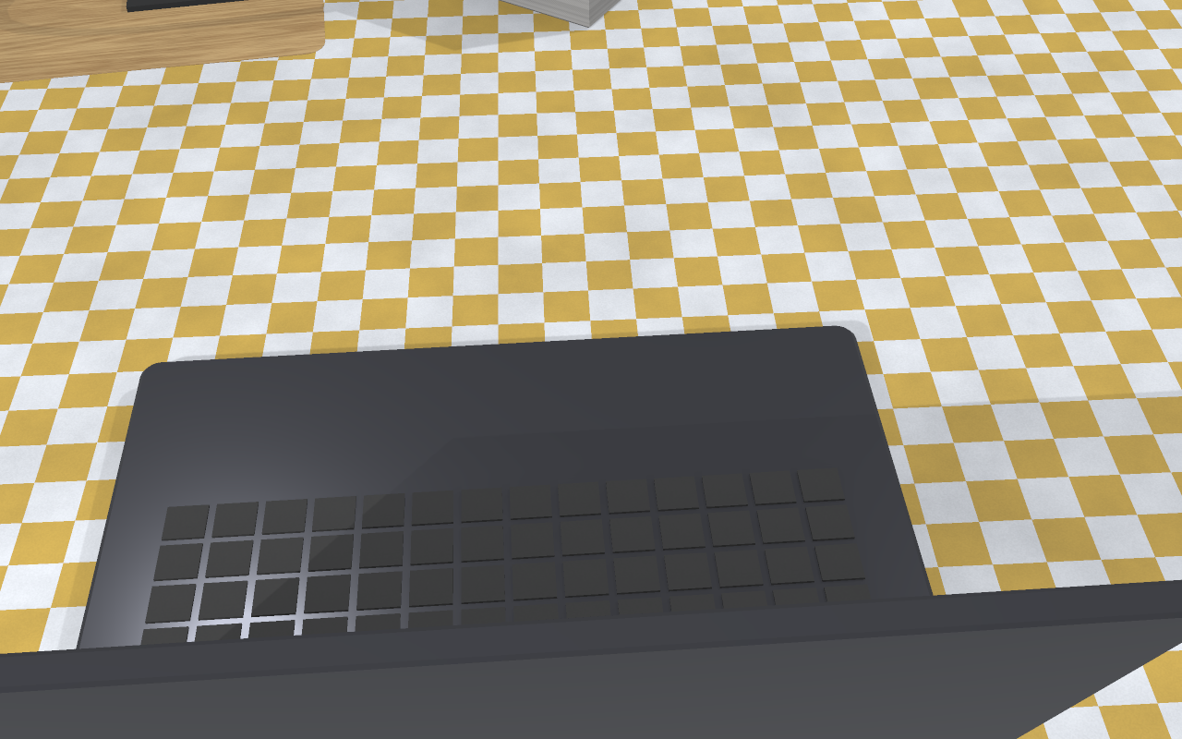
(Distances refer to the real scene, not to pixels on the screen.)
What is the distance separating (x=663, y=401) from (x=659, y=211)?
0.144m

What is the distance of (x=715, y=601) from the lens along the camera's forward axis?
1.640 feet

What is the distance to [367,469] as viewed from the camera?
1.796 ft

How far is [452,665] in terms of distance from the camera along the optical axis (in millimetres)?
280

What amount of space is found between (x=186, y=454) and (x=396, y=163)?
0.730 ft

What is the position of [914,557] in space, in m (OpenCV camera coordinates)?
(0.121, 0.070, 0.513)

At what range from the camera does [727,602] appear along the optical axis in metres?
0.498

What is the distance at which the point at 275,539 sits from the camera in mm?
522

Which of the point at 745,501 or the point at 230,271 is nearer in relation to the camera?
the point at 745,501

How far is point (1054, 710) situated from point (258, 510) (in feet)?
0.993

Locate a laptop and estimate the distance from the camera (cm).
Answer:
(547,534), 52.2 cm

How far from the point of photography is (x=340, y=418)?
0.567 metres

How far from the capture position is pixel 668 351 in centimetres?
59.4

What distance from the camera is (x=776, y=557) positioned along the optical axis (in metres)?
0.513

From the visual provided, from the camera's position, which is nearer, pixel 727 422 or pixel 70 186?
pixel 727 422

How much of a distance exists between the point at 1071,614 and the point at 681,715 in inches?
4.18

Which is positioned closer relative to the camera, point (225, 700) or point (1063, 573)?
point (225, 700)

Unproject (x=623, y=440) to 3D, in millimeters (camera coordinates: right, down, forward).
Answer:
(13, 29, 557)
